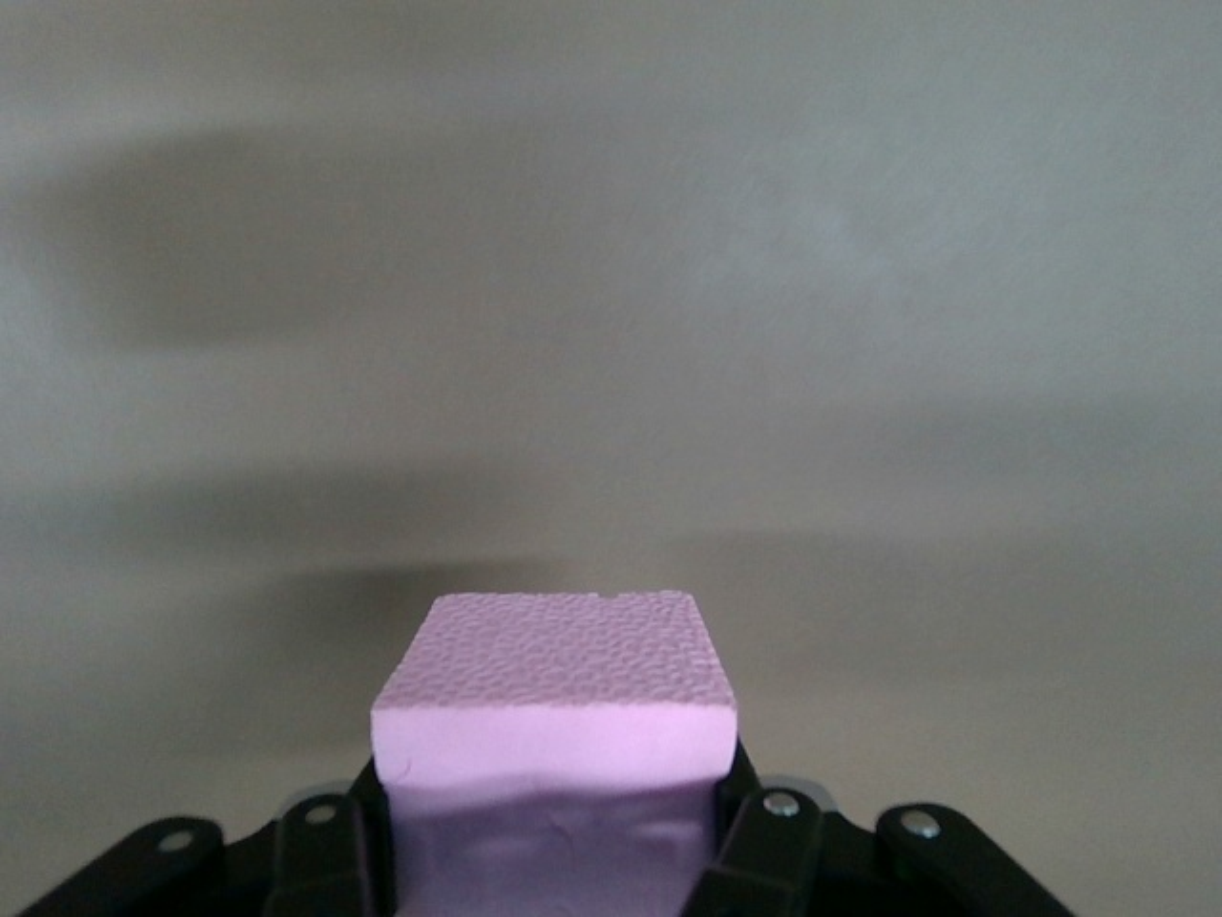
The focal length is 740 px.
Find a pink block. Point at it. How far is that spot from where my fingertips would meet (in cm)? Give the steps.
Where the fingertips would meet: pixel (567, 730), depth ≈ 16.4 cm
Pink block: pixel (558, 730), depth ≈ 11.4 cm
Forward = object depth - fingertip depth = 11.4 - 16.4 = -5.0 cm
Right of the fingertips ≈ 0.2 cm
Down from the fingertips ≈ -1.8 cm
Total distance = √(forward² + right² + down²) = √((-5.0)² + 0.2² + (-1.8)²) = 5.3 cm
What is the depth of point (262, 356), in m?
0.29
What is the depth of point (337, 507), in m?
0.30
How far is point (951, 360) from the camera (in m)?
0.31
